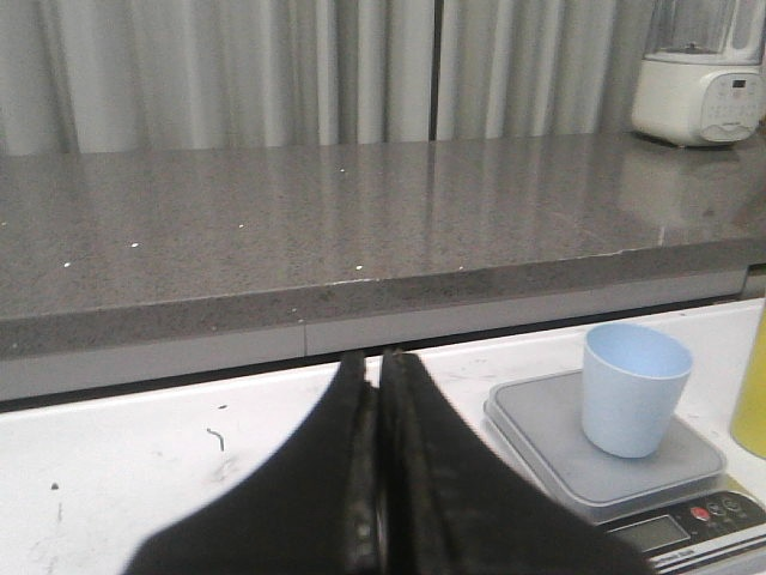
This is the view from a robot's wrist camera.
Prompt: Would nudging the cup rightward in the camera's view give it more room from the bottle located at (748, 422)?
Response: No.

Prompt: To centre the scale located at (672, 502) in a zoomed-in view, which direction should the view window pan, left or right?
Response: Right.

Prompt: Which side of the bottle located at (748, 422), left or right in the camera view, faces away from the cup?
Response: Right.

